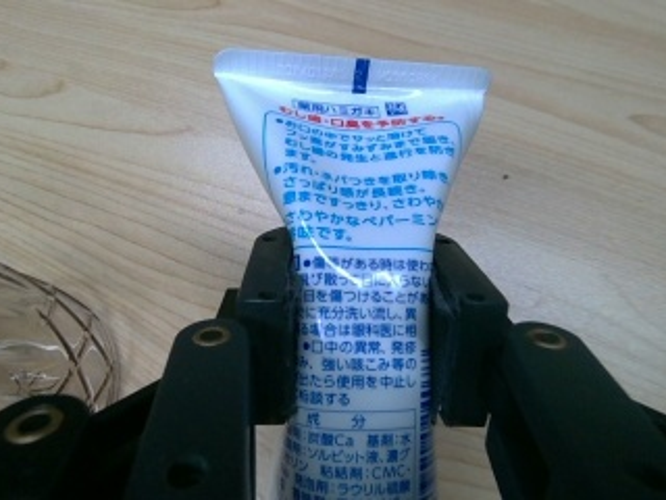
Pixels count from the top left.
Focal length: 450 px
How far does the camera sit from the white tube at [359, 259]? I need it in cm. That's 8.1 cm.
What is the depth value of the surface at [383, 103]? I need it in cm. 8.8 cm or so.
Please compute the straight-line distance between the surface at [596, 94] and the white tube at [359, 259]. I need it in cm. I get 14.3 cm.
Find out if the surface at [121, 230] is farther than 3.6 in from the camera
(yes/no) Yes
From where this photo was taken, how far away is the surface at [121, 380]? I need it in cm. Maybe 15.0 cm.
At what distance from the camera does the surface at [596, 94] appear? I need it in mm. About 172 mm.
